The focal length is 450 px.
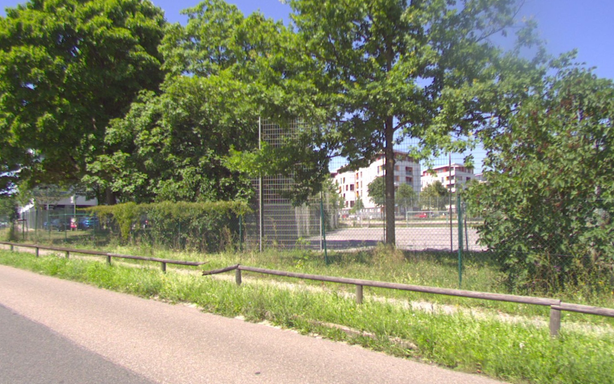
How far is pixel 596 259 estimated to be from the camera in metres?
7.16

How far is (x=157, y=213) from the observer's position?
17.8 meters

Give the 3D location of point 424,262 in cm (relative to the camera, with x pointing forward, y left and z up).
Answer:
(1256, -331, -192)

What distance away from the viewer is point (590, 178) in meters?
6.90

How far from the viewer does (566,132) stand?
7771 millimetres

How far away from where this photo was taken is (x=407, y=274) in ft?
33.5

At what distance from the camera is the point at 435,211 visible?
17195mm

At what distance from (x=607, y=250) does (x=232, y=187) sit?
16.2 metres

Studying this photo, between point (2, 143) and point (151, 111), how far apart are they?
10843 millimetres

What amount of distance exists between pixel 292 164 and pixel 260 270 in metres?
4.23

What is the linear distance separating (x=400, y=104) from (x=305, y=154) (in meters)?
3.57

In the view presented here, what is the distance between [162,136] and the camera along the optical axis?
20.0 m

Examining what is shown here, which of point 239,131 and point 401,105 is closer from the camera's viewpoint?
point 401,105

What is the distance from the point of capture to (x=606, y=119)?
7467mm

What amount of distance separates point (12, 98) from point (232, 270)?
16.4 meters

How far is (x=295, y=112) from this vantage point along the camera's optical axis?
14.2 metres

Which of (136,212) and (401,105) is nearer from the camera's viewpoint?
(401,105)

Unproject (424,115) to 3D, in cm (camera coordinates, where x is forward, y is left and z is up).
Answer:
(1341, -350, 220)

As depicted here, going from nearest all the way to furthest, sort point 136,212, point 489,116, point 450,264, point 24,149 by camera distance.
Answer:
point 450,264 < point 489,116 < point 136,212 < point 24,149

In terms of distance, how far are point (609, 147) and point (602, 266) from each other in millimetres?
2254

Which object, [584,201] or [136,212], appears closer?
[584,201]

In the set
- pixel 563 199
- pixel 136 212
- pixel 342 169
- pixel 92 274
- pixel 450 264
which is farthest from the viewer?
pixel 342 169

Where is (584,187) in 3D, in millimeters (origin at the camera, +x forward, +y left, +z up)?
(7769, -4807, 76)
